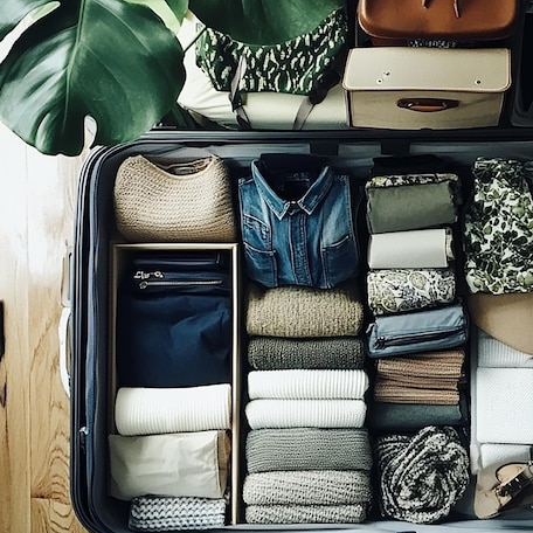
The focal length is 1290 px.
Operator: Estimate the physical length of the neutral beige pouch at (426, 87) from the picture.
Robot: It comes to about 0.20 m.
